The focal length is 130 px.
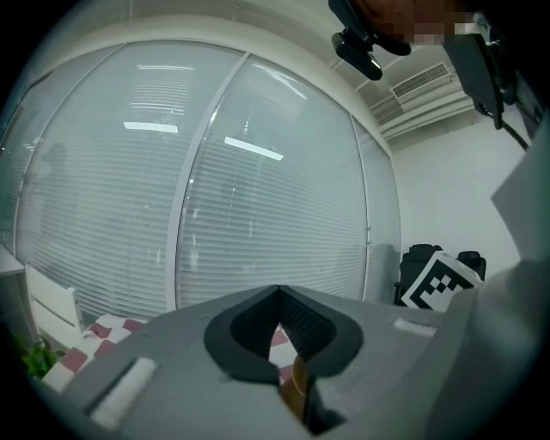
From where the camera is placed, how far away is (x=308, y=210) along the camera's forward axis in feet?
1.905

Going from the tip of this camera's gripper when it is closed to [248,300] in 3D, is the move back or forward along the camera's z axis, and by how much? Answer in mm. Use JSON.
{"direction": "back", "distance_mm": 33}

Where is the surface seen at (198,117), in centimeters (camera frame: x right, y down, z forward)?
(-30.6, -40.6, 38.4)

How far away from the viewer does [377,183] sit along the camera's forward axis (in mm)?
1004

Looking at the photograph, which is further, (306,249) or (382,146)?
(382,146)

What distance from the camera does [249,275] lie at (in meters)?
0.439

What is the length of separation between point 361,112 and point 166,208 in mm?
2106

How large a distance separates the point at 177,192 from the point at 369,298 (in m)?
1.328

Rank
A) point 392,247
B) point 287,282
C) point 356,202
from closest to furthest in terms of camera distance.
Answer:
point 287,282, point 356,202, point 392,247

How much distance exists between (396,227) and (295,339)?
178.0 cm

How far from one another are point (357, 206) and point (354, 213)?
0.072m

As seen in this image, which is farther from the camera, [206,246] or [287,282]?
[287,282]

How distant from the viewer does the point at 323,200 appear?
0.632 m

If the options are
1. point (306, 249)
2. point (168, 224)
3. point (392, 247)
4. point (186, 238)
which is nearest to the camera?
point (168, 224)

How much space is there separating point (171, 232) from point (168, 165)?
22.5cm

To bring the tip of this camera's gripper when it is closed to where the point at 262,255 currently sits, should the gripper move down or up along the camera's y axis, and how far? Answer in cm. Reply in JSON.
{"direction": "down", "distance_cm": 7.8}

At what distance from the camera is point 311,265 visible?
1.845 feet

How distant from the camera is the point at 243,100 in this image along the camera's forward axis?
0.483 metres

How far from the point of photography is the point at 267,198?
49.7cm

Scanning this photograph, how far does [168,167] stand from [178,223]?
0.195m

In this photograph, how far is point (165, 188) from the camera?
1.095 feet

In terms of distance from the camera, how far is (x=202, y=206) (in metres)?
0.390

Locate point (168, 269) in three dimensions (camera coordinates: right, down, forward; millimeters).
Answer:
(-315, 145, 304)

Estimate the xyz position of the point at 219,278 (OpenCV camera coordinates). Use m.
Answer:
(-0.189, 0.197, 0.393)

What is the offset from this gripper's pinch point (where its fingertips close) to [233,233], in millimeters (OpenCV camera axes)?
(-154, -9, 319)

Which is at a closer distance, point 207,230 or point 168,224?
point 168,224

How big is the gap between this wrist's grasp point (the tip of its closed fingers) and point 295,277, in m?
0.456
